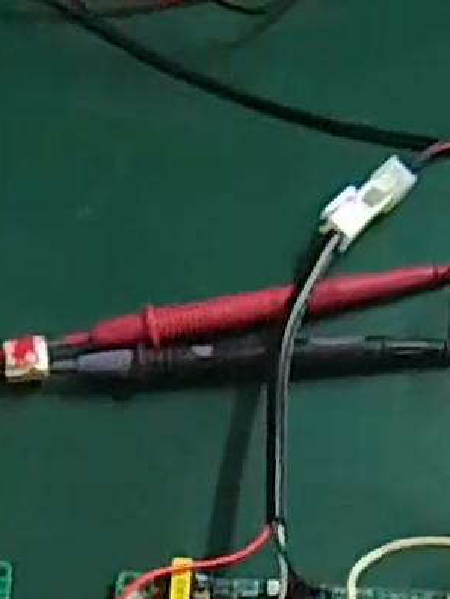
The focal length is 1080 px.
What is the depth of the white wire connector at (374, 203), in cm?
37.0
